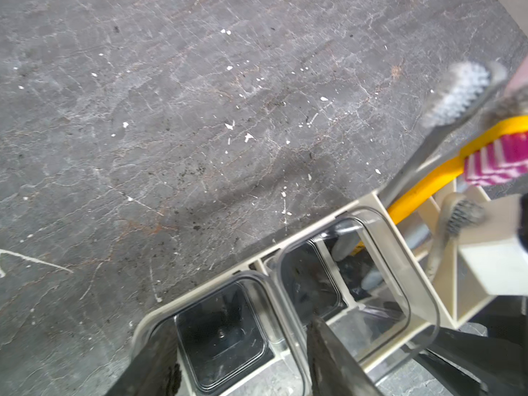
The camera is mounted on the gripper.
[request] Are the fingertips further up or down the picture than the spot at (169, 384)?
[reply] The fingertips are further up in the picture.
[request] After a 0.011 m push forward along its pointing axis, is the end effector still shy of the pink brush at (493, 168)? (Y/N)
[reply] Y
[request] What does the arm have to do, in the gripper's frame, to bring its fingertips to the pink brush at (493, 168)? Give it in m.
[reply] Go 0.097 m right, 0.056 m up and 0.026 m forward.
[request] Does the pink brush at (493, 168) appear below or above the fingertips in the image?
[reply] In the image, the pink brush at (493, 168) is above the fingertips.
